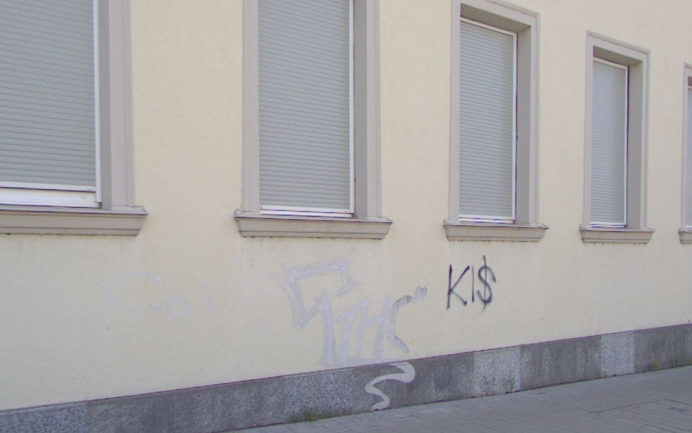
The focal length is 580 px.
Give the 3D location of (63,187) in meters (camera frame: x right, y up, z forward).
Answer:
(-2.03, 0.21, 4.01)

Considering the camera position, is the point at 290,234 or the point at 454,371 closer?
the point at 290,234

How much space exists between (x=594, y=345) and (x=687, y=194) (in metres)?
3.55

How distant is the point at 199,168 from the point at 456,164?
3.13 m

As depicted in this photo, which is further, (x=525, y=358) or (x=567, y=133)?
(x=567, y=133)

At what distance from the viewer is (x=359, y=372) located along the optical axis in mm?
5304

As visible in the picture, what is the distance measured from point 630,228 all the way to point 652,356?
1843mm

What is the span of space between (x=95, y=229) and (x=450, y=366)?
3.83 meters

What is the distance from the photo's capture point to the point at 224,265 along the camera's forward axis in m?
4.56

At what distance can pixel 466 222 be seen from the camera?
6.48 metres

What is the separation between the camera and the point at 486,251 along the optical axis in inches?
259

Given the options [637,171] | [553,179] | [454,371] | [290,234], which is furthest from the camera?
[637,171]

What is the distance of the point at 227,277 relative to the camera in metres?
4.58

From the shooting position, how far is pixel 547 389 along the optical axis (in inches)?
264

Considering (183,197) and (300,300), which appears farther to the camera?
(300,300)

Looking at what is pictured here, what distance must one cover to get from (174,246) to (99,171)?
0.75 m

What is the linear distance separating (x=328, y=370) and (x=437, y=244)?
5.76 feet

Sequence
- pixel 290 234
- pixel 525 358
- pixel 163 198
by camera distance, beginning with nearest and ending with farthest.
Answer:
pixel 163 198
pixel 290 234
pixel 525 358

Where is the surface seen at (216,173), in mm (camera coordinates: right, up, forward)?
(-1031, 330, 4567)

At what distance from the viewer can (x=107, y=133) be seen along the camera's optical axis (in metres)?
4.03

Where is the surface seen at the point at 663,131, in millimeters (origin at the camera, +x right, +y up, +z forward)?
(4449, 1126, 9073)

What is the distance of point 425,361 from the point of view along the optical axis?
5.87m

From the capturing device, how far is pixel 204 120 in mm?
4527
